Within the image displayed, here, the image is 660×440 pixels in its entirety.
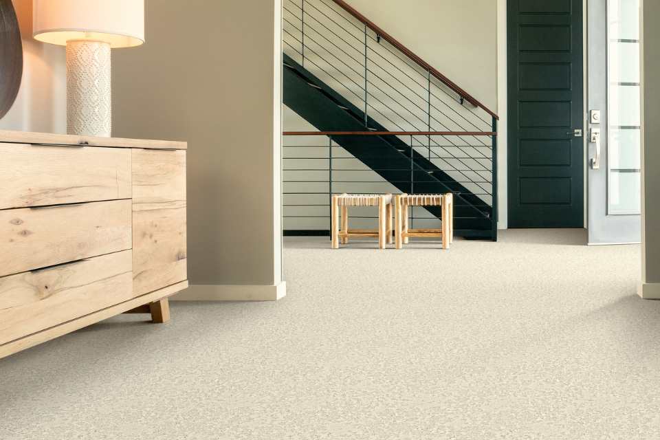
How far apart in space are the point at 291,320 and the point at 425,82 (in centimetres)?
480

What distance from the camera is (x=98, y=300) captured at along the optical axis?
2150mm

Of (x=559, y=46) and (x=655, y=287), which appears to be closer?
(x=655, y=287)

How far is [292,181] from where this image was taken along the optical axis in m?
7.00

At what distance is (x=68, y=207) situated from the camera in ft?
6.53

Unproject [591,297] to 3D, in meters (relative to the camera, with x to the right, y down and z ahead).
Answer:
(1.15, 0.34, 3.24)

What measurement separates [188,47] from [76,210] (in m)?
1.38

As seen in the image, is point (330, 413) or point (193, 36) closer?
point (330, 413)

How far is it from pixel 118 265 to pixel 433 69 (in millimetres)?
4678

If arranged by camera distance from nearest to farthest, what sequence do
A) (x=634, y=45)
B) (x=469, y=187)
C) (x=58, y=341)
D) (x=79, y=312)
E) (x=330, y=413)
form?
(x=330, y=413) < (x=79, y=312) < (x=58, y=341) < (x=634, y=45) < (x=469, y=187)

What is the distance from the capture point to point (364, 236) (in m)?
5.87

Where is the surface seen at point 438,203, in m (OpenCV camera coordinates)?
(0.83, -0.12, 5.58)

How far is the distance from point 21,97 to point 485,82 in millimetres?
5393

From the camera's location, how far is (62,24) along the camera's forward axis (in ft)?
7.71

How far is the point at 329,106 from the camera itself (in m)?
6.38

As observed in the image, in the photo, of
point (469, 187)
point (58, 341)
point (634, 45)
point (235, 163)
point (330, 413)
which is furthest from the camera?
point (469, 187)

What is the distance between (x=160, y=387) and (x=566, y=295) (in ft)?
6.80

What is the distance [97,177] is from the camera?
2148mm

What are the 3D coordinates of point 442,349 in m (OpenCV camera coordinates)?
(0.35, 0.40, 2.27)

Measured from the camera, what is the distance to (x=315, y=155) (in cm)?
707

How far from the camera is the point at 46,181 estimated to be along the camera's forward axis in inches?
74.1

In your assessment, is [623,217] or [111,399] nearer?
[111,399]

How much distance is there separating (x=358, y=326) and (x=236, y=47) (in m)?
1.36
